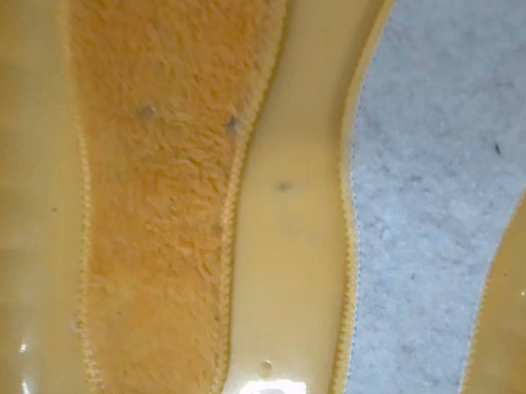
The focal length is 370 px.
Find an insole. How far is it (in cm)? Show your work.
Pixel: (445, 112)
Endpoints: (344, 184), (504, 228)
Size in the image = √((504 - 344)² + (228 - 184)²) = 166 px
True size ≈ 6.9 cm
Depth = focal length × true size / size in the image = 370 × 6.9 / 166 = 15.4 cm
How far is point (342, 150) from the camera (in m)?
0.145
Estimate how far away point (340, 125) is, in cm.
14.9
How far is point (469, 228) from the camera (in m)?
0.151
